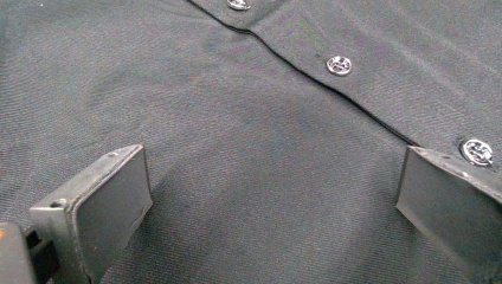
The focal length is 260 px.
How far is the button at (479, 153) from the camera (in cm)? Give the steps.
Actual span ≈ 1.2 cm
Edges: (462, 153), (491, 153)
Span in the image = 491 − 462 = 29 px
Depth = focal length × actual span / span in the image = 260 × 1.2 / 29 = 10.8 cm
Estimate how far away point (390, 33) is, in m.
0.13
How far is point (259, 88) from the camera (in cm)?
11.6
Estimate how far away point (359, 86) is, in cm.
11.5
